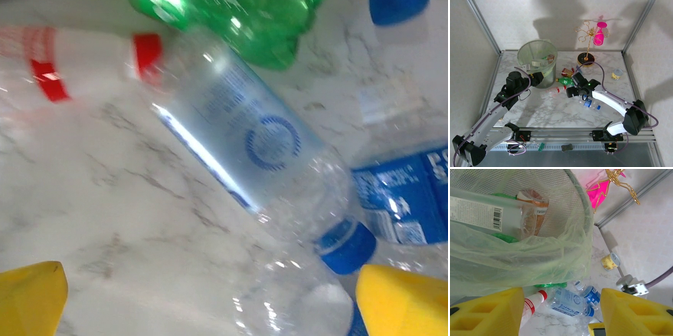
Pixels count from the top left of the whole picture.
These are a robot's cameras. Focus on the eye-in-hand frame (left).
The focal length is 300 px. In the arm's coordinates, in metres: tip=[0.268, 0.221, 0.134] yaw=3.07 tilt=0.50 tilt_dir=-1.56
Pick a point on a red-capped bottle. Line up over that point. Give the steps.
Red-capped bottle: pixel (66, 61)
Spot straight below the gripper: (220, 226)
Error right in the picture ~ -0.091 m
Error up in the picture ~ 0.102 m
Picture right, in the arm's axes = (cos(yaw), sin(yaw)) = (cos(3.07), sin(3.07)) = (-0.997, 0.072)
Picture up, in the arm's axes = (-sin(yaw), cos(yaw)) = (-0.072, -0.997)
Move = error right * picture right + error up * picture up = -0.091 * (-0.997, 0.072) + 0.102 * (-0.072, -0.997) = (0.083, -0.108) m
Goal = tip + move = (0.268, 0.221) + (0.083, -0.108) = (0.351, 0.113) m
Length of the move = sqrt(0.083**2 + (-0.108)**2) = 0.136 m
Lined up before moving (within 0.02 m)? 0.136 >= 0.02, so no
